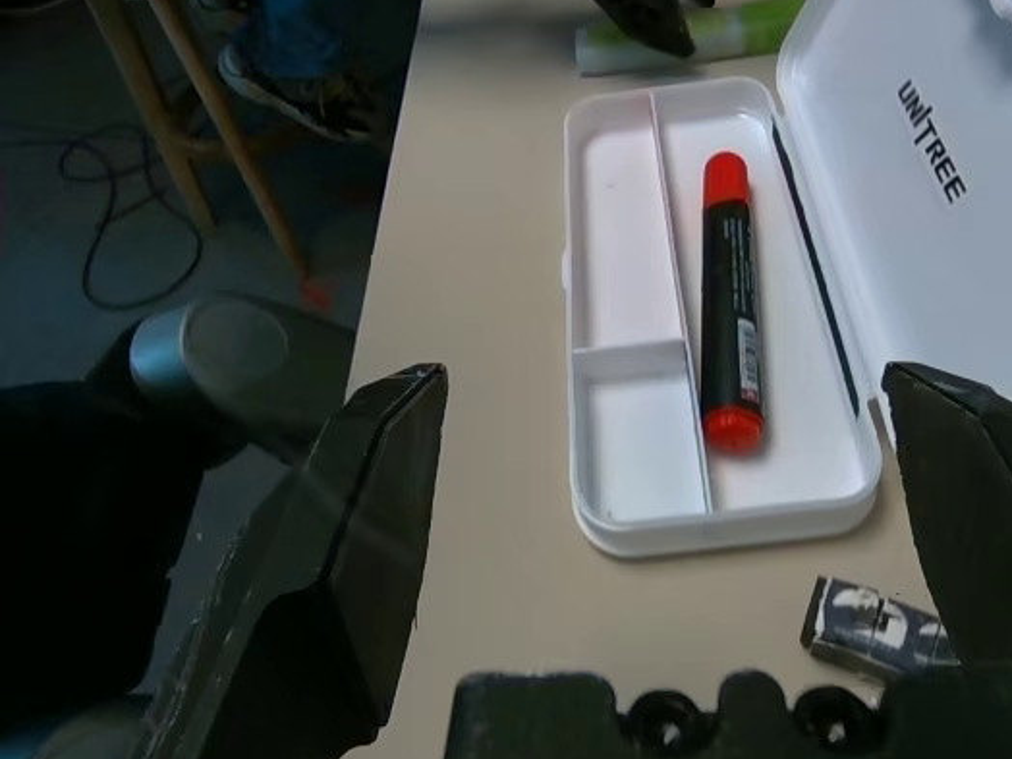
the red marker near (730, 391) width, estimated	16 mm.
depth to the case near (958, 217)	200 mm.
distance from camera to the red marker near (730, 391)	212 mm.
